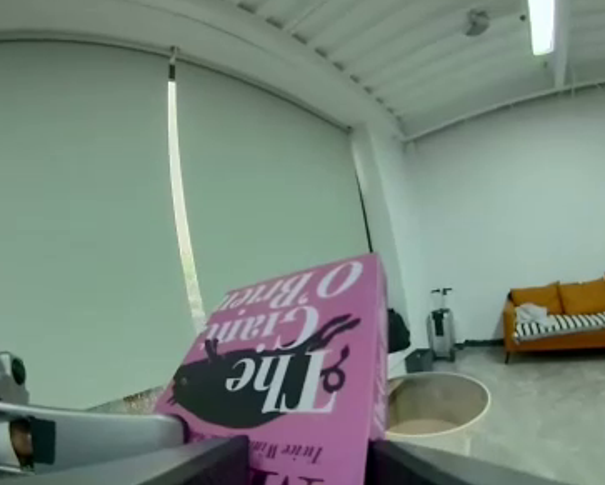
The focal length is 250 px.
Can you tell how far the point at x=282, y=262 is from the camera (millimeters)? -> Approx. 1528 mm
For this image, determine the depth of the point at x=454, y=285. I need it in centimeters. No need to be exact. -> Approx. 268 cm
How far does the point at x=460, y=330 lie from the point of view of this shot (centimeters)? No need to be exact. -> Approx. 257 cm
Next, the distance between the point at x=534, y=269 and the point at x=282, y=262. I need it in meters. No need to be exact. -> Approx. 2.66 m
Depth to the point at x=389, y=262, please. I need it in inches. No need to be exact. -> Approx. 90 in
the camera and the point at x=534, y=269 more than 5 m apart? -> No
